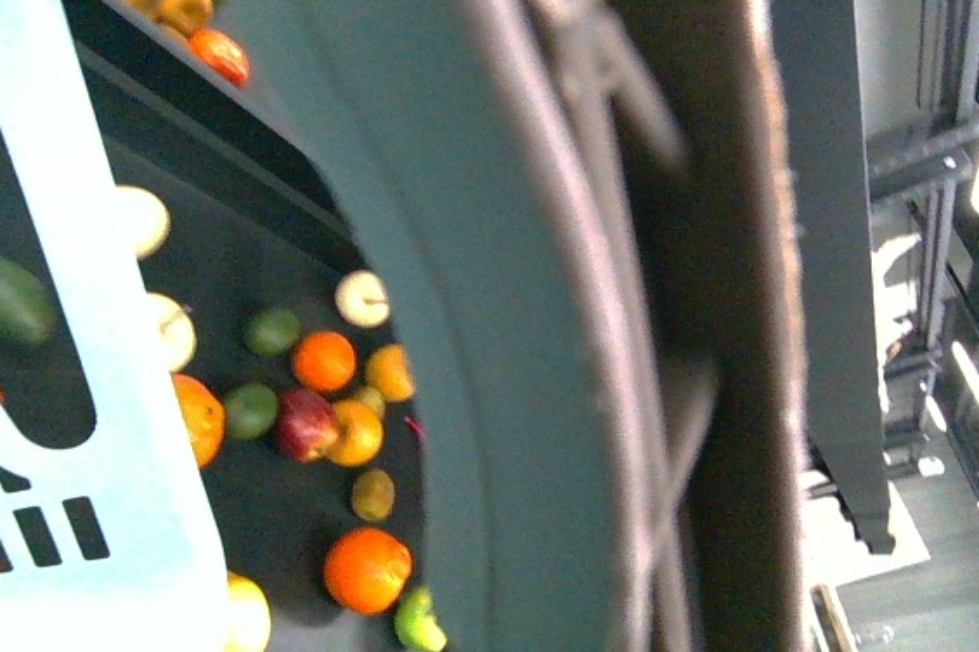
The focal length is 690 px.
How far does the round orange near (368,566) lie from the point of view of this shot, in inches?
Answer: 30.1
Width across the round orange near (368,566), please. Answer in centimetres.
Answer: 9.4
